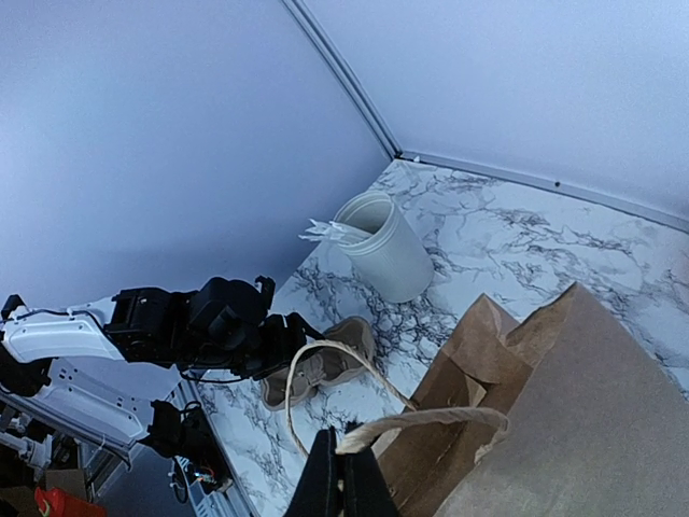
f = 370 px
The spot at (342,313) is at a depth of 65.4 cm.
Going straight from the spot at (342,313) to the spot at (152,224) covers 40.0 cm.
The camera is separated from the spot at (173,481) by 60.0 cm.
Relative to the camera, the spot at (152,224) sits at a depth of 65.5 cm.
The direct distance between the spot at (599,273) and the spot at (173,481) works out to 82.7 cm.
The distance from the camera to the spot at (237,138) is 70.4 cm.
Relative to the camera, the spot at (599,273) sits at a depth of 42.0 cm.
The depth of the spot at (51,240) exceeds that of the spot at (36,336) by 20.2 cm.
